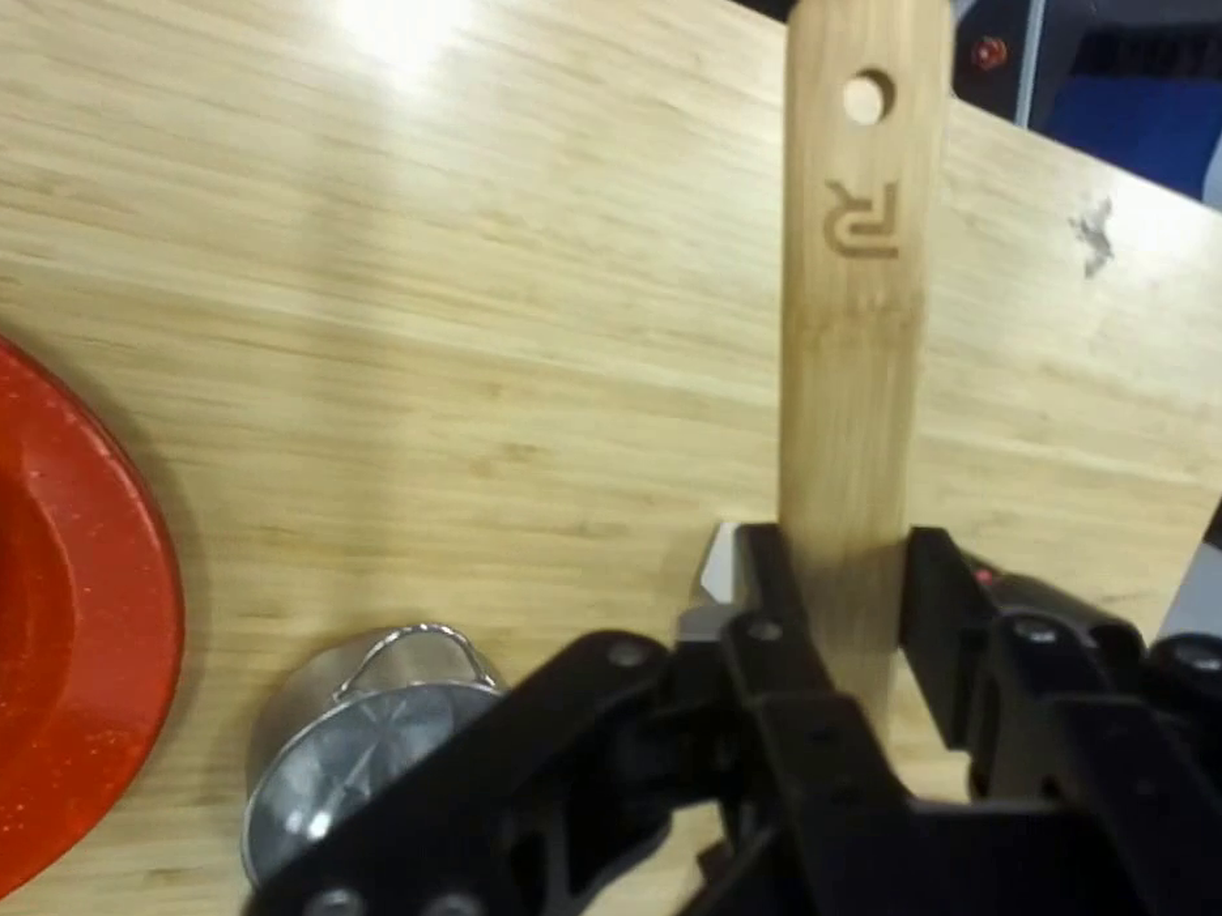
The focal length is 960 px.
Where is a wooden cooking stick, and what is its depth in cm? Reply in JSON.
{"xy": [867, 43], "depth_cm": 14.0}
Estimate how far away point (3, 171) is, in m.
0.295
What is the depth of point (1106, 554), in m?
0.612
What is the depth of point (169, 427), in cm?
34.4
